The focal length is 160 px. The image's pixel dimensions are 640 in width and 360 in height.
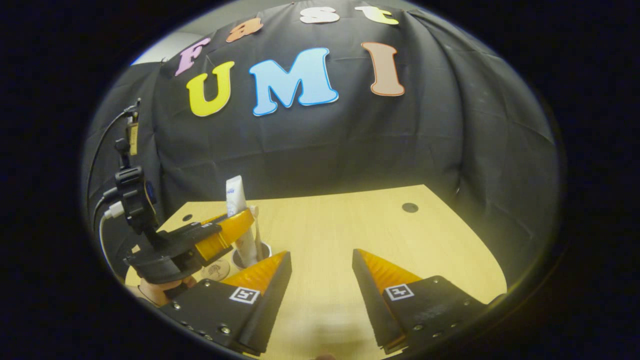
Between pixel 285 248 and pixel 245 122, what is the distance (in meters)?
0.572

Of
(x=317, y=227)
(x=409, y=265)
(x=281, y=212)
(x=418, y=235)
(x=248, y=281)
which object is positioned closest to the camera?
(x=248, y=281)

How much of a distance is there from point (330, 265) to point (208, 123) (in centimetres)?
82.7

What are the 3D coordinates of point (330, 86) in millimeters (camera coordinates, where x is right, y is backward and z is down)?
(35, -485, -405)

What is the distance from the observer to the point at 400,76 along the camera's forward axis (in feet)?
1.414

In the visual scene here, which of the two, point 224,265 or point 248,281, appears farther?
point 224,265

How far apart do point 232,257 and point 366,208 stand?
1.324 ft

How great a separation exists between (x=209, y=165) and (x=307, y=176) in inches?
20.56

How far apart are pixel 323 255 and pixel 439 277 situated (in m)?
0.298

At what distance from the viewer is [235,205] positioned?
21.9 centimetres

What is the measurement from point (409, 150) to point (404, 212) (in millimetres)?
307

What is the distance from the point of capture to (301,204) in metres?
0.566

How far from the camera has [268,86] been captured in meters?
0.509

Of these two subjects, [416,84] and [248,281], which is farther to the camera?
[416,84]

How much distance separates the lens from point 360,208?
0.497 metres

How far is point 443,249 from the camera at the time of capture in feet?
0.861

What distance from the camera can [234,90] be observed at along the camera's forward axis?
518 millimetres

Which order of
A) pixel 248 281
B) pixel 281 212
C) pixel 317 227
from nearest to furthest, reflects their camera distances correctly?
pixel 248 281 < pixel 317 227 < pixel 281 212

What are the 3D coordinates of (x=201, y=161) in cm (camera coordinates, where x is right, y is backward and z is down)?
(-63.0, -66.8, -13.5)

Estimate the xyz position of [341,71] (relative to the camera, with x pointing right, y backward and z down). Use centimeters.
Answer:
(7.6, -45.2, -47.4)

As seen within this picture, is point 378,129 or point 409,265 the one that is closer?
point 409,265

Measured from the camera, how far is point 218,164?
0.675 meters

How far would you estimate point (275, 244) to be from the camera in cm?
37.8
